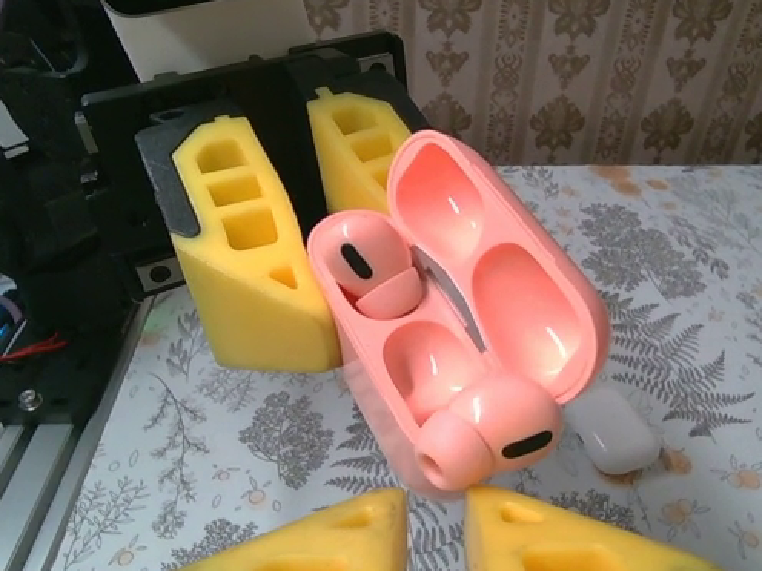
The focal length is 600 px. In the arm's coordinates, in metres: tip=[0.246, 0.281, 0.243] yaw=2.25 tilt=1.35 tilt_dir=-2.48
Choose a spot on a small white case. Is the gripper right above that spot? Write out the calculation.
Small white case: at (612, 433)
Going straight down, the gripper lands at: (436, 514)
Offset right in the picture ≈ 0.128 m
Offset up in the picture ≈ 0.184 m
Picture right, in the arm's axes = (cos(yaw), sin(yaw)) = (cos(2.25), sin(2.25)) = (-0.628, 0.778)
Picture up, in the arm's axes = (-sin(yaw), cos(yaw)) = (-0.778, -0.628)
Move = offset right × picture right + offset up × picture up = 0.128 × (-0.628, 0.778) + 0.184 × (-0.778, -0.628) = (-0.224, -0.016) m
Target = tip + move = (0.246, 0.281) + (-0.224, -0.016) = (0.022, 0.265) m
Distance to move = √((-0.224)² + (-0.016)²) = 0.225 m
Lined up (within 0.02 m)? 0.225 ≥ 0.02, so no
